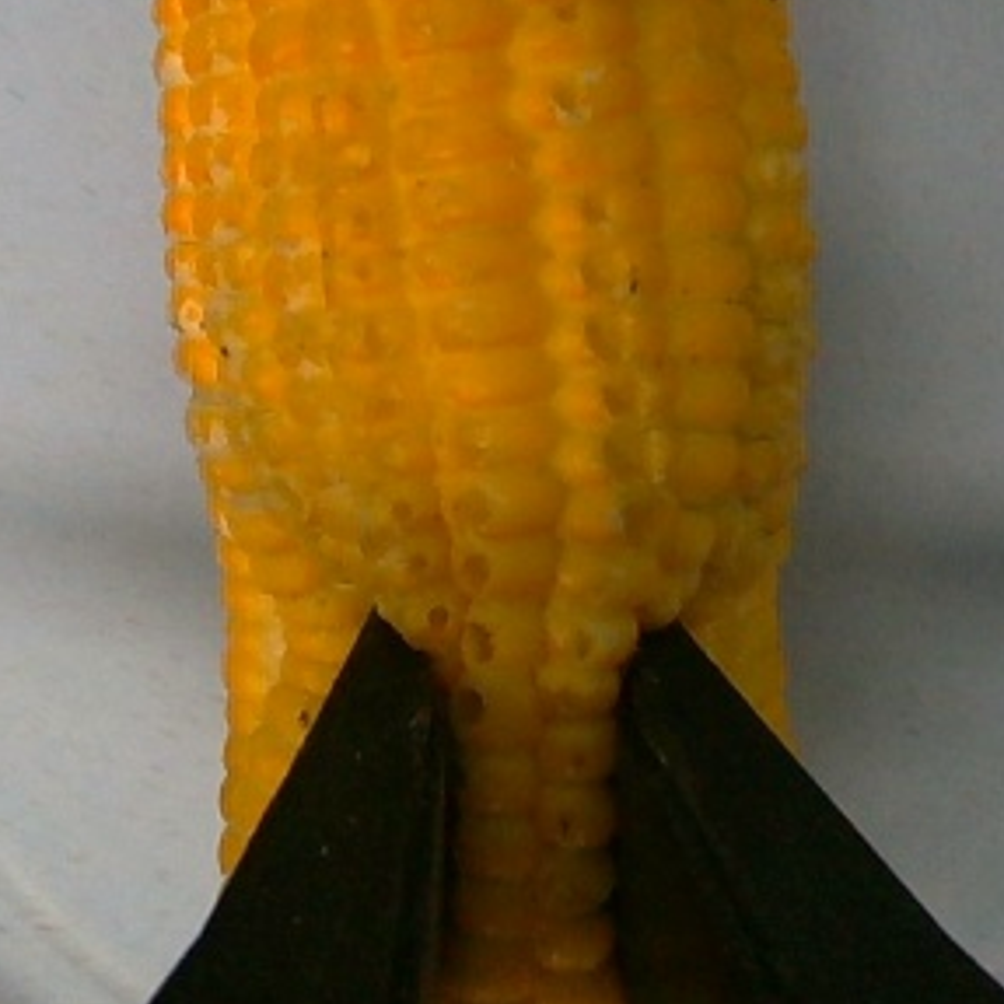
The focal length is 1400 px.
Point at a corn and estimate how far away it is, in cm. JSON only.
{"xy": [488, 236], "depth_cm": 8.9}
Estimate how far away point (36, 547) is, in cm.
15.6
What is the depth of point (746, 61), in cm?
9.5
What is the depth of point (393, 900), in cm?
7.2
